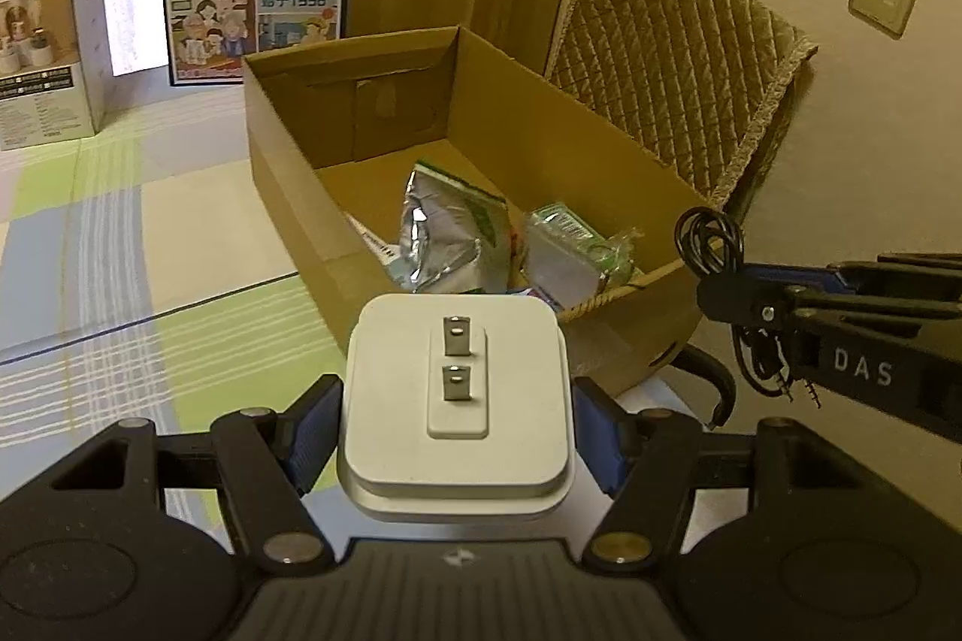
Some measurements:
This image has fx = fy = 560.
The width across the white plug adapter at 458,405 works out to 6 centimeters.
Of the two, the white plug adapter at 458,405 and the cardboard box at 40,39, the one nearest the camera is the white plug adapter.
